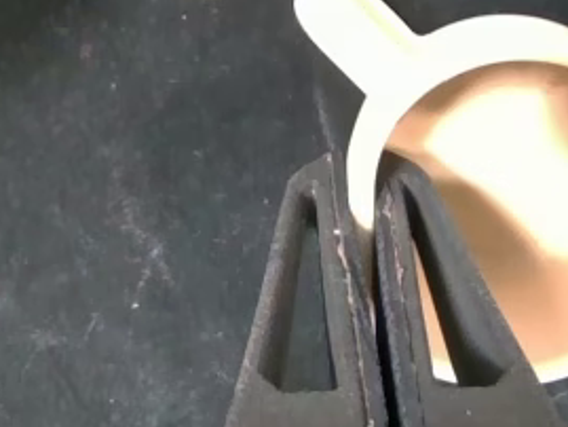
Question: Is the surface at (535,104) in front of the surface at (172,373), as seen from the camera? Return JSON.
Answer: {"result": true}

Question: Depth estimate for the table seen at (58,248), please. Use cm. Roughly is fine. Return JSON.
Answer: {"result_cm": 14}

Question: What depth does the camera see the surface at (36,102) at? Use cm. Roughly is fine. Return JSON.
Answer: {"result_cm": 13}

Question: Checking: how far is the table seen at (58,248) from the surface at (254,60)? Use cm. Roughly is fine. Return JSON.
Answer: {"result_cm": 5}

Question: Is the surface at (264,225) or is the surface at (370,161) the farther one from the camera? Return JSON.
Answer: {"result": "surface at (264,225)"}

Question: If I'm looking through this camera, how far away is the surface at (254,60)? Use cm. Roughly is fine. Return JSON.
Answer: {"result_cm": 13}

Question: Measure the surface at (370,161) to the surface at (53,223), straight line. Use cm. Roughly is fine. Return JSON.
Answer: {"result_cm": 7}

